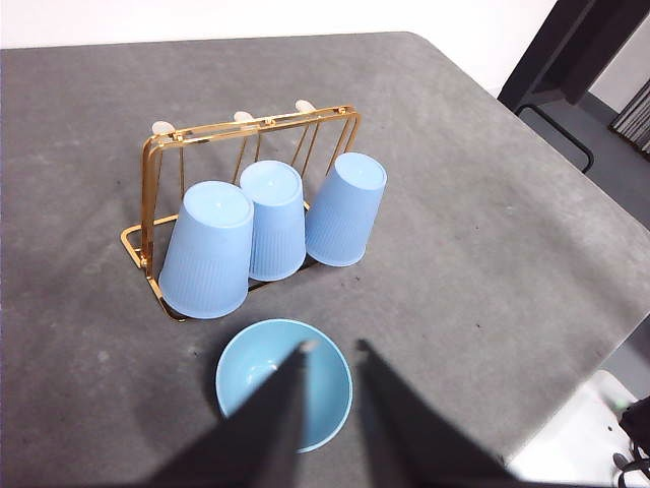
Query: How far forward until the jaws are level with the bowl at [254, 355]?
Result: 0.267 meters
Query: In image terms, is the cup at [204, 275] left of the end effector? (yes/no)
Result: yes
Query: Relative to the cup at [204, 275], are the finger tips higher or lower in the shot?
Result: lower
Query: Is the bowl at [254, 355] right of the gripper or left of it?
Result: left
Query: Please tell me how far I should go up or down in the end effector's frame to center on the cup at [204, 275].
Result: down by 0.090 meters
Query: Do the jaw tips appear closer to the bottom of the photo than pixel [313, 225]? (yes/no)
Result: yes
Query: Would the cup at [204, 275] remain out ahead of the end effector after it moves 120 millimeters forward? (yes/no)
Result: yes
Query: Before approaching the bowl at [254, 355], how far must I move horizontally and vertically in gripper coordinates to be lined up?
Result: left by 0.075 meters, then down by 0.180 meters
